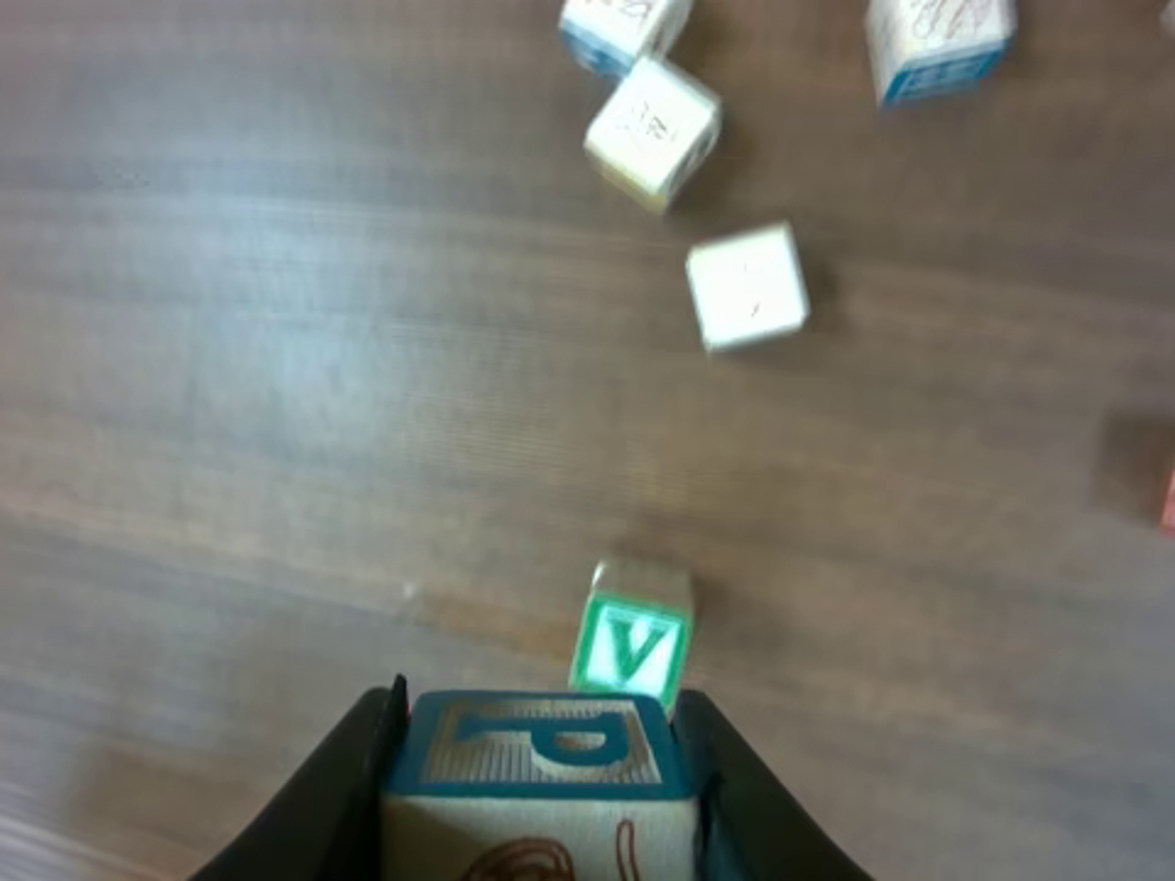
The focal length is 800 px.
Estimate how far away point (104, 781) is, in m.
0.338
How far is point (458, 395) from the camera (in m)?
0.296
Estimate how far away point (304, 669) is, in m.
0.315
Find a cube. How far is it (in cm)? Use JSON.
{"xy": [654, 130], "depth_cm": 25.1}
